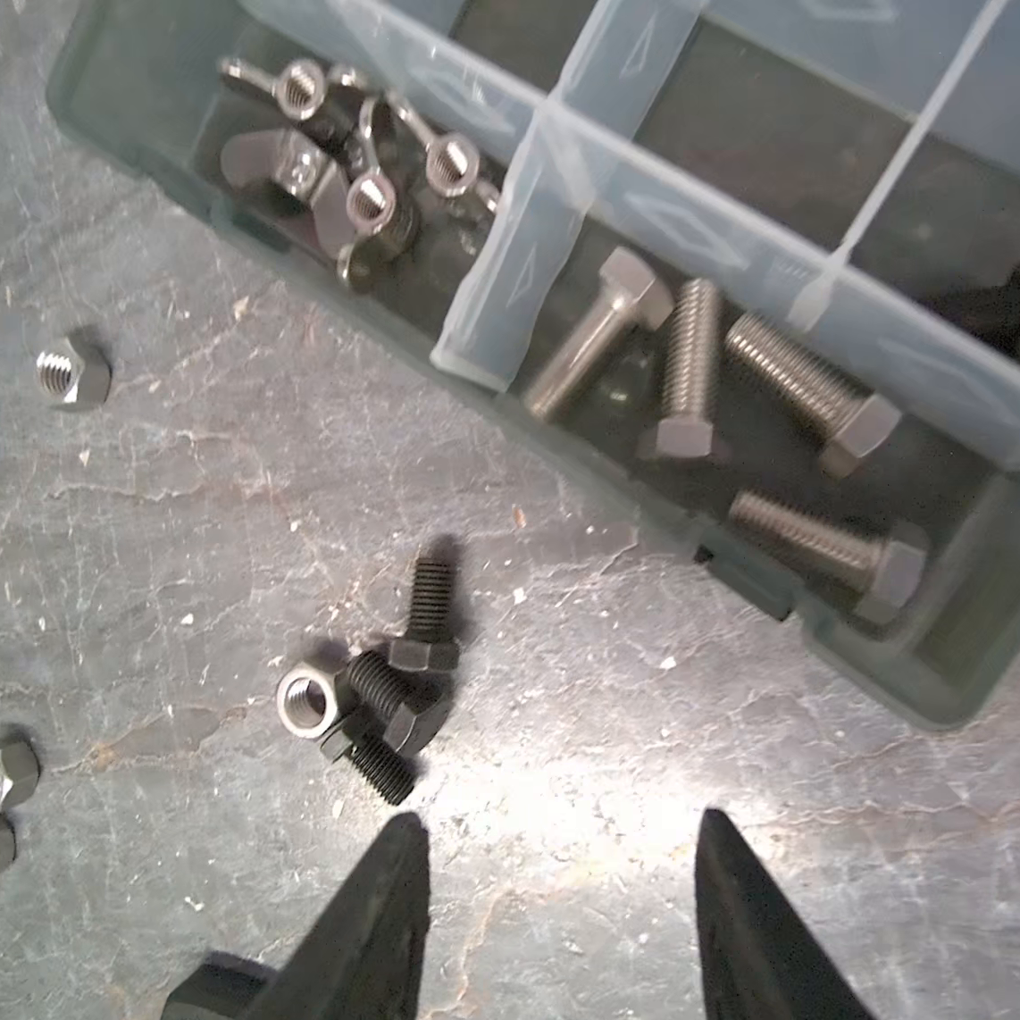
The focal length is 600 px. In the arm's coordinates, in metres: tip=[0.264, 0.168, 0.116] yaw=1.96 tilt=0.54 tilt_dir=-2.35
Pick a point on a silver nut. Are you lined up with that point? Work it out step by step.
Silver nut: pixel (305, 702)
Spot straight below the gripper: (628, 688)
Gap right in the picture ≈ -0.113 m
Gap up in the picture ≈ -0.009 m
Picture right, in the arm's axes = (cos(yaw), sin(yaw)) = (cos(1.96), sin(1.96)) = (-0.379, 0.925)
Picture up, in the arm's axes = (-sin(yaw), cos(yaw)) = (-0.925, -0.379)
Move = gap right × picture right + gap up × picture up = -0.113 × (-0.379, 0.925) + (-0.009) × (-0.925, -0.379) = (0.051, -0.101) m
Goal = tip + move = (0.264, 0.168) + (0.051, -0.101) = (0.315, 0.067) m
Length of the move = √(0.051² + (-0.101)²) = 0.113 m
Lined up (within 0.02 m)? 0.113 ≥ 0.02, so no
